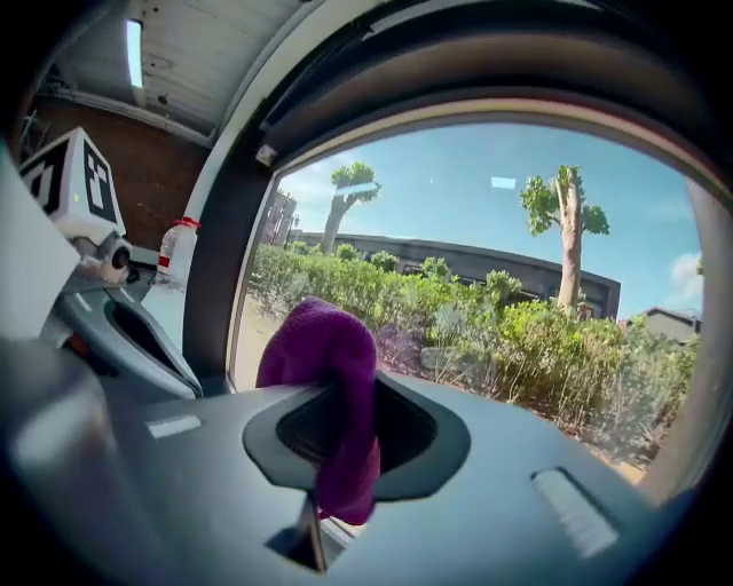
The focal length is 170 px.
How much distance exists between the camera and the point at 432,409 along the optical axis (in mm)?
61

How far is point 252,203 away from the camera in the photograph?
0.356 metres

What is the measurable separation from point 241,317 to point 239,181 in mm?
338

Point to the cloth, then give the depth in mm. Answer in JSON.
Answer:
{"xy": [357, 401], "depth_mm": 91}

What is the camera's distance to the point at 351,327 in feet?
0.310

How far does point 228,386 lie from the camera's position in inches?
13.85

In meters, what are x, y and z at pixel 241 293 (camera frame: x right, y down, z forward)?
(-0.308, 0.012, 0.383)

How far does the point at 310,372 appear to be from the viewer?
3.60 inches

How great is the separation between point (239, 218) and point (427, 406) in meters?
0.481

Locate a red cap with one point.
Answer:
(190, 221)

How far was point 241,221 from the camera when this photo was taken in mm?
349

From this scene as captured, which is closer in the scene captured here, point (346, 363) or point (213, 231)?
point (346, 363)

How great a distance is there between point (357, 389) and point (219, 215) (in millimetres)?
449

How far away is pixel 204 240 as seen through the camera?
29.8 cm

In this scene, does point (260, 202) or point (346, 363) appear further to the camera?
point (260, 202)

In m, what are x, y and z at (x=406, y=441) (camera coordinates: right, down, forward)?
(0.021, 0.077, 0.070)

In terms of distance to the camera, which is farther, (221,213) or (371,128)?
(221,213)

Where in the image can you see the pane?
[481, 285]

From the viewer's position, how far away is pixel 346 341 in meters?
0.093
